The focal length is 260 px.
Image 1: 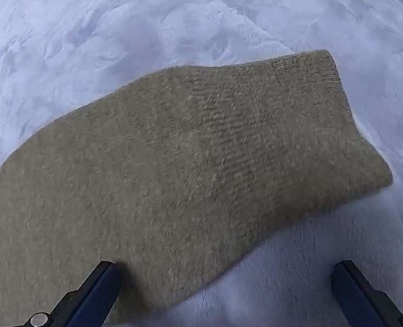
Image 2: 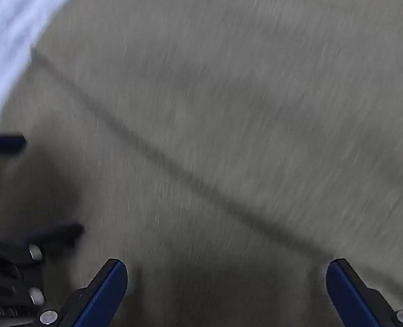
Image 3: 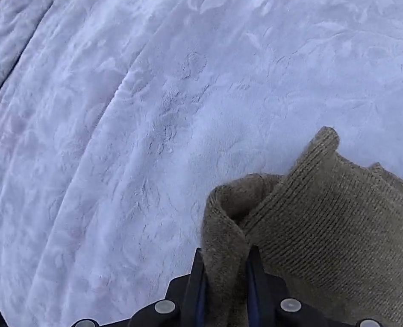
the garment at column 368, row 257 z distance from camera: 5 in
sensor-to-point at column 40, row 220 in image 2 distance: 6 in
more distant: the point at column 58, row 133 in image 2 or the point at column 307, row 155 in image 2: the point at column 58, row 133 in image 2
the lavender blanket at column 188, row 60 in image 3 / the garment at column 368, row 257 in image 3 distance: 8 in
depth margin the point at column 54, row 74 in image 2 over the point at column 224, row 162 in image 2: 2 in
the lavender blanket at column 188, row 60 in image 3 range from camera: 9 in
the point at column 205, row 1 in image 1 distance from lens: 6 in
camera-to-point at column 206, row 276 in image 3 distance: 4 in
